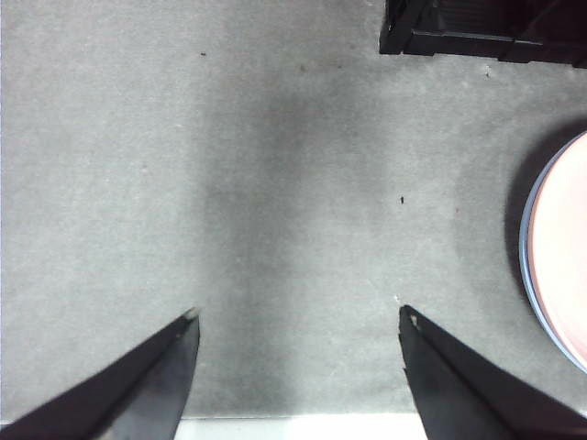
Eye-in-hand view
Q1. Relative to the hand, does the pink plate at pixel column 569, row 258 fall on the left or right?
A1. Right.

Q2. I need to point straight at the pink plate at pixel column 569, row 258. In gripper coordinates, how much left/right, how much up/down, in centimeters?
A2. 20.0 cm right / 6.5 cm down.

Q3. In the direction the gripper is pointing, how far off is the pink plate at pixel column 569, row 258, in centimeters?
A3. Approximately 17.8 cm.

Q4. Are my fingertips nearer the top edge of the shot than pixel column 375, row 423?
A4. Yes.

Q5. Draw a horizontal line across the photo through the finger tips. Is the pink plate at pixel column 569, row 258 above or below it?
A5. Above.

